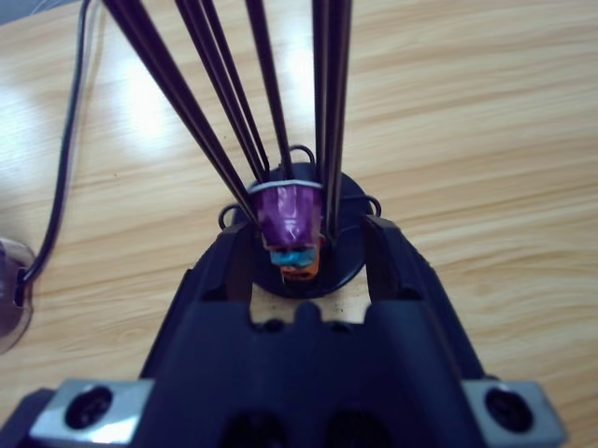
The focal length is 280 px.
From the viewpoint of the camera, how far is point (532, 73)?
0.258 m

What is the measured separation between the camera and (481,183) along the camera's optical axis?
0.226m

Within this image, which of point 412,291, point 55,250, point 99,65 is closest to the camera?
point 412,291

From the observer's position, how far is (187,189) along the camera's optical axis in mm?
237

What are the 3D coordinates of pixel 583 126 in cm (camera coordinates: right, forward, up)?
(24.6, 23.8, 9.8)

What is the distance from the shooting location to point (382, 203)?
225 mm

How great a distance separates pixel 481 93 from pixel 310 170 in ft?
0.589

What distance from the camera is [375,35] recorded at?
282mm

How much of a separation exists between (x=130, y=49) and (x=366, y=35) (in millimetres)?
251

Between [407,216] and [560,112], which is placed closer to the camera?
[407,216]

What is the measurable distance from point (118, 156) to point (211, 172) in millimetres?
91

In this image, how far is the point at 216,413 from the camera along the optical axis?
0.138ft

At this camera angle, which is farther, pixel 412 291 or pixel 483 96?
pixel 483 96

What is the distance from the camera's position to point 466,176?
0.750ft

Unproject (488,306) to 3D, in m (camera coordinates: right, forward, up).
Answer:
(0.129, 0.196, -0.049)

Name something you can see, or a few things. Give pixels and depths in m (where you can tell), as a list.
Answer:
- cable (65, 158)
- purple capsule (287, 213): 0.107 m

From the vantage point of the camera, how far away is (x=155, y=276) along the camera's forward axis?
0.702 feet

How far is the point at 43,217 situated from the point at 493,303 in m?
0.367
